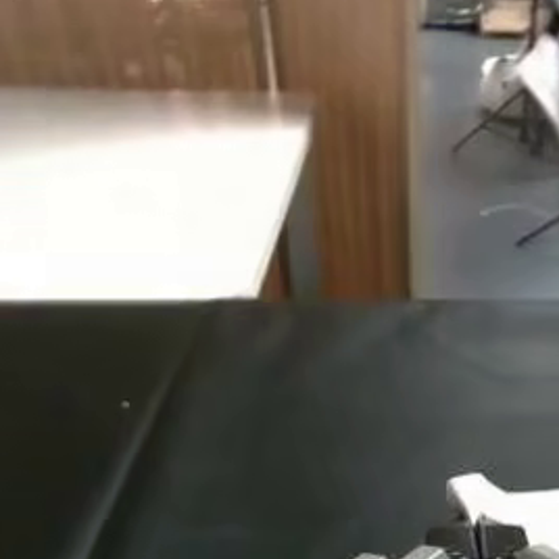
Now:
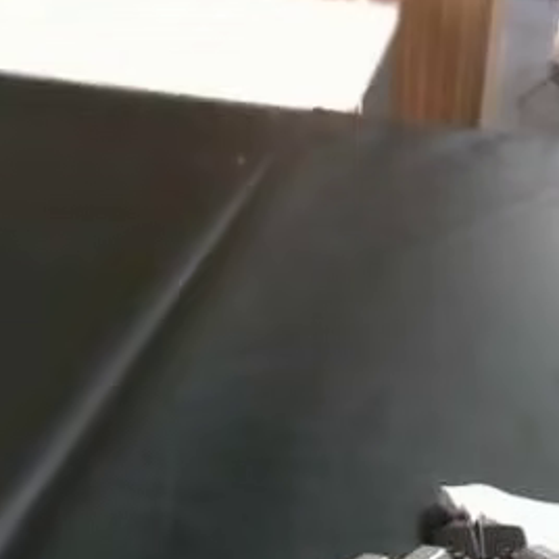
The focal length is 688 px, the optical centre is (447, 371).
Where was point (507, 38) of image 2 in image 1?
[433, 86]
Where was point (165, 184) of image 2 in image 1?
[24, 472]
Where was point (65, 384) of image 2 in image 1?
out of view
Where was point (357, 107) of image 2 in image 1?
[263, 285]
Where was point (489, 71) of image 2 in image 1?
[411, 178]
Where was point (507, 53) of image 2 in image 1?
[435, 101]
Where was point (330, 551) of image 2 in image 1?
out of view
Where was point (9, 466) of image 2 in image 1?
out of view
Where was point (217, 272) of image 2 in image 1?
out of view
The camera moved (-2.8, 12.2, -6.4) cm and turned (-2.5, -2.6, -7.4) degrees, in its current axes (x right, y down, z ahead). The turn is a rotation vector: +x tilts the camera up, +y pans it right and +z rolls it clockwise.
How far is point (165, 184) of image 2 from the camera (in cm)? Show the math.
In image 1: (24, 472)
Lens distortion: small
Corrected for the turn = (24, 472) rotated by (2.5, 2.6, 7.4) degrees = (60, 388)
Disparity in y = 388 - 184 = 204 px
Pixels from centre = 388 - 371 = 17 px
Depth = (focal length * move down - pixels from centre * move ahead) / disparity = (688 * 12.2 - 17 * (-6.4)) / 204 = (8393.6 - (-108.8)) / 204 = 8502.4 / 204 = 41.7 cm
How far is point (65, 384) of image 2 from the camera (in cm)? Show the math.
In image 1: out of view, so can't triangulate
Depth ≈ 27.5 cm
